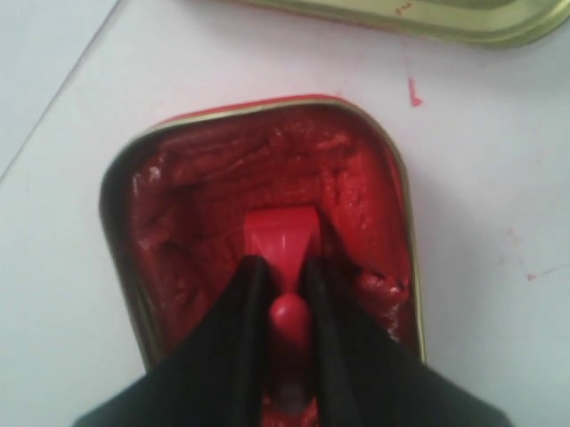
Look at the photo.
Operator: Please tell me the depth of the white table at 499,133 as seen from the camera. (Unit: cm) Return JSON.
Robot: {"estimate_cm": 13.5}
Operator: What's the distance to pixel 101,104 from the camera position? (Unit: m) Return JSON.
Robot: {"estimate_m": 0.136}
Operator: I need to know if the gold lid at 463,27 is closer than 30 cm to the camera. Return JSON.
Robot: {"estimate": true}
